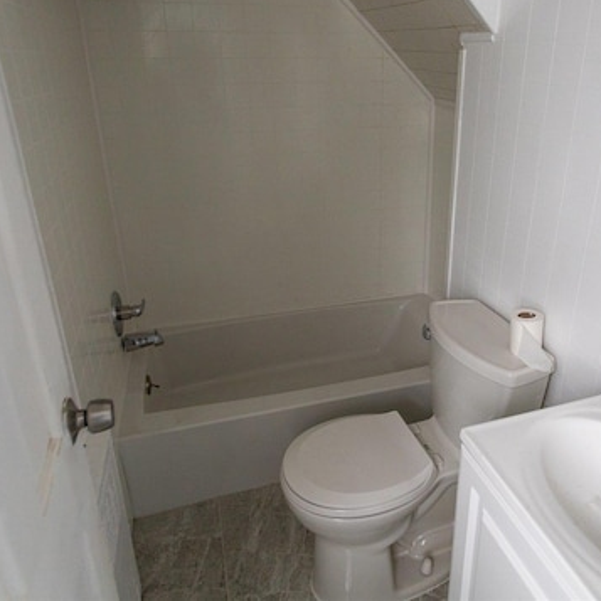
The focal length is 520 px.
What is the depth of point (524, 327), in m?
1.354
